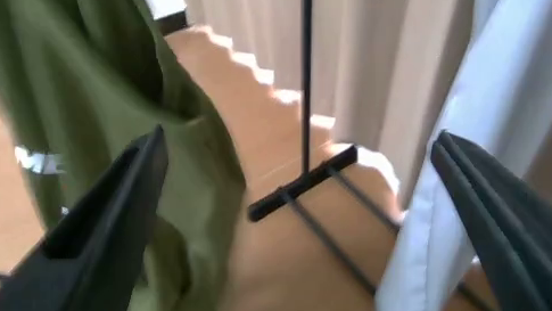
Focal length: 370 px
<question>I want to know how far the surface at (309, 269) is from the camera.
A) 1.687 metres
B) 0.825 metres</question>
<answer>B</answer>
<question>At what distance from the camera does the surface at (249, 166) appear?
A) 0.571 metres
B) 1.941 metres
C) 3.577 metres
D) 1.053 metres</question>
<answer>D</answer>
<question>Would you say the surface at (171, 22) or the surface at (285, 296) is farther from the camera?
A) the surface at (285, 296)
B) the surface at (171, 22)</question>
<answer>B</answer>
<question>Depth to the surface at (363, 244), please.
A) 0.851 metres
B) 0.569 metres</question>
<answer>A</answer>
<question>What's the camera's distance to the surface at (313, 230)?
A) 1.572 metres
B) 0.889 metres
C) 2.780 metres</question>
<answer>B</answer>
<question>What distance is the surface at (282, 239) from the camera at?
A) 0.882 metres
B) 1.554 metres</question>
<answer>A</answer>
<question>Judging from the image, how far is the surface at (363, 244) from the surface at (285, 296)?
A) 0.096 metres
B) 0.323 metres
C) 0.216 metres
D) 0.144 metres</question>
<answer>C</answer>
